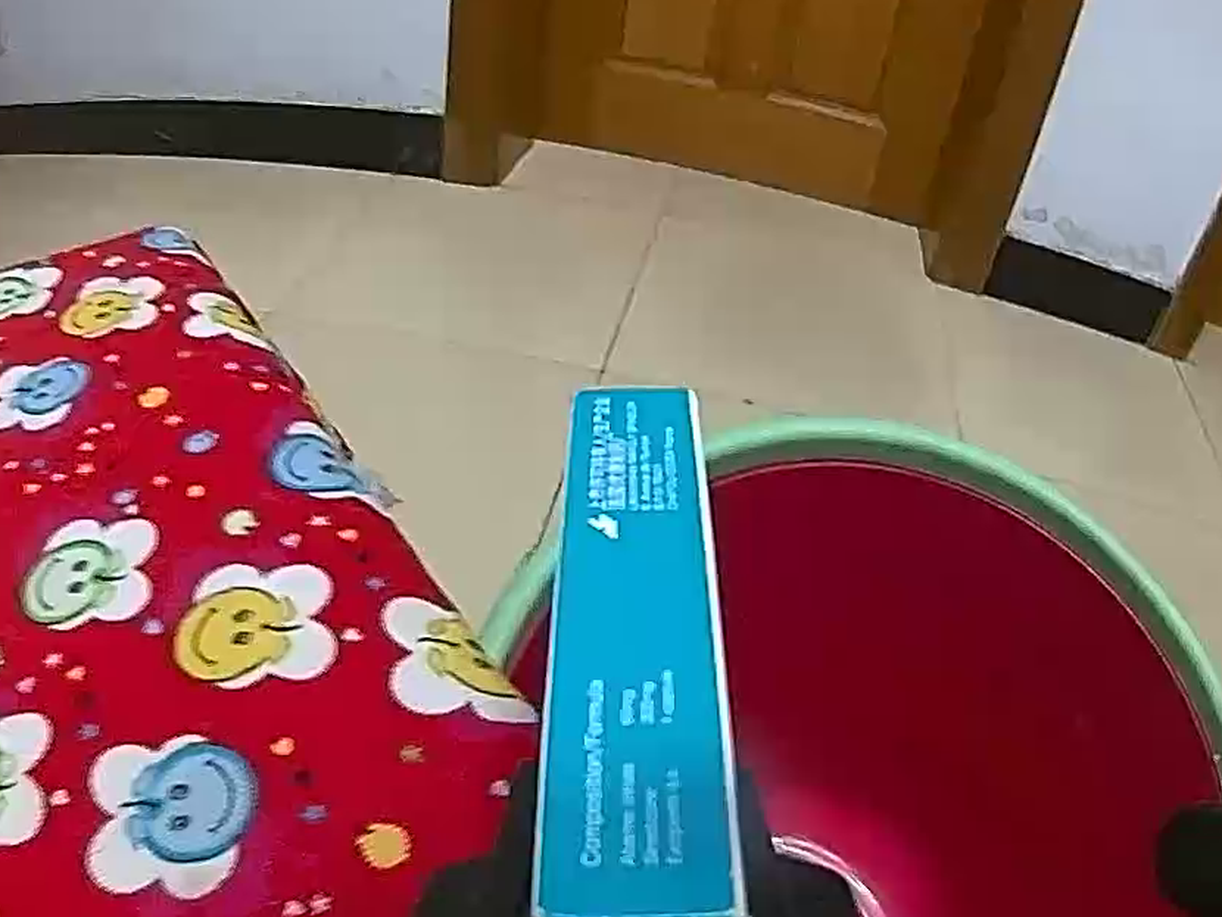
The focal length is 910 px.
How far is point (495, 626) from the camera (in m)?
0.247
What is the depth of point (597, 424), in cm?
12.9
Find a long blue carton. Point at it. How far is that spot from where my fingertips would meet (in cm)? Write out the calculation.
Where the fingertips would meet: pixel (646, 793), depth: about 13.1 cm
Long blue carton: pixel (638, 817), depth: about 8.3 cm
Ahead = object depth - fingertip depth = 8.3 - 13.1 = -4.8 cm
Right of the fingertips: about -0.1 cm
Down from the fingertips: about -1.0 cm
Straight-line distance = sqrt(ahead^2 + right^2 + down^2) = sqrt((-4.8)^2 + (-0.1)^2 + (-1.0)^2) = 4.9 cm
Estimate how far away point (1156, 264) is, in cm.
137.6
